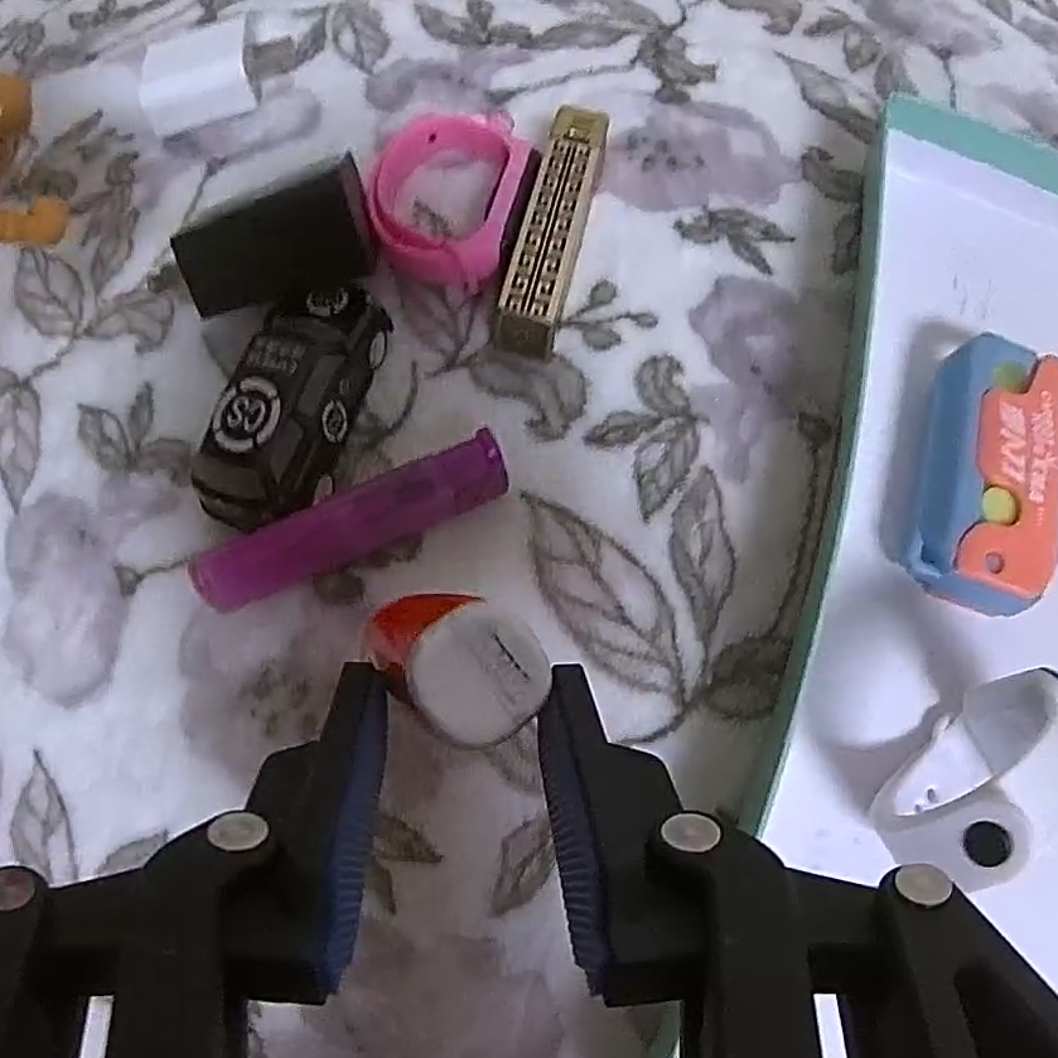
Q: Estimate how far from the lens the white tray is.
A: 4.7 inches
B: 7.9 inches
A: B
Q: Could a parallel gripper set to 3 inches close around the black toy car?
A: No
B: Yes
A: B
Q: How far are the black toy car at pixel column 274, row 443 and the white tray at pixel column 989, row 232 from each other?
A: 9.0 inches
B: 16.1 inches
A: A
